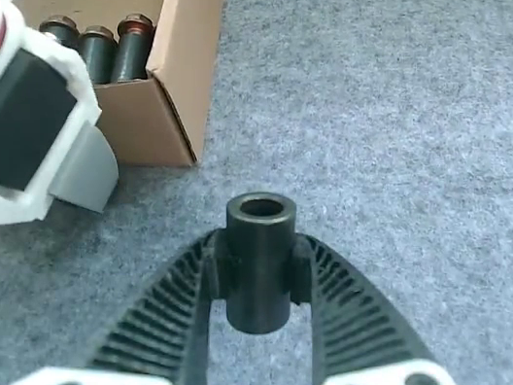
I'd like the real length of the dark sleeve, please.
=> The longest side of the dark sleeve is approximately 4.0 cm.
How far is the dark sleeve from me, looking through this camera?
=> The z-distance from the camera to the dark sleeve is 12.1 cm.
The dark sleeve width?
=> The width across the dark sleeve works out to 2.1 cm.
